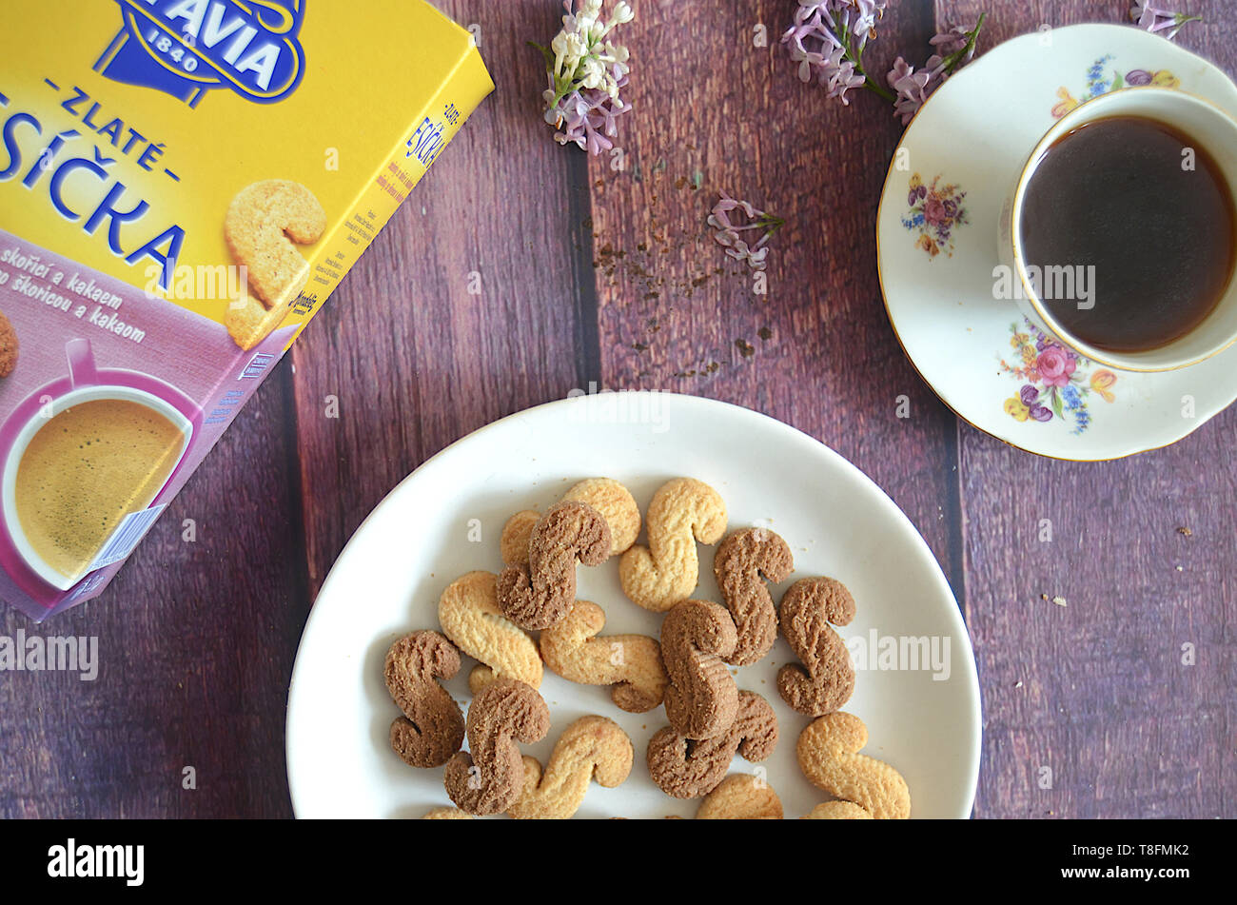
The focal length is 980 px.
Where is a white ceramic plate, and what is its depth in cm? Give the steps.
Position in the image: (638, 458)
Endpoints: (312, 616), (951, 591)
Apparent span = sqrt((951 - 312)^2 + (616 - 591)^2) = 639 px
Physical span ≈ 20.3 cm
Depth = focal length * physical span / apparent span = 980 * 20.3 / 639 = 31.1 cm
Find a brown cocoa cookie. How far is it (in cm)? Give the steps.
Position in the image: (750, 587)
Endpoints: (750, 664), (754, 528)
Apparent span = sqrt((754 - 750)^2 + (664 - 528)^2) = 136 px
Physical span ≈ 4.3 cm
Depth = focal length * physical span / apparent span = 980 * 4.3 / 136 = 31.0 cm
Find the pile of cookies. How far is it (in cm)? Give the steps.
Position in the image: (634, 666)
Endpoints: (388, 656), (853, 678)
Apparent span = sqrt((853 - 388)^2 + (678 - 656)^2) = 466 px
Physical span ≈ 14.6 cm
Depth = focal length * physical span / apparent span = 980 * 14.6 / 466 = 30.7 cm
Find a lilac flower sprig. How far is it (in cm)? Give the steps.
Position in the image: (932, 69)
Endpoints: (893, 106), (986, 15)
Apparent span = sqrt((986 - 893)^2 + (106 - 15)^2) = 130 px
Physical span ≈ 4.2 cm
Depth = focal length * physical span / apparent span = 980 * 4.2 / 130 = 31.7 cm
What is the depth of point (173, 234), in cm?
27.8
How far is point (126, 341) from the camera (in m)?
0.276
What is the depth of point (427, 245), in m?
0.322
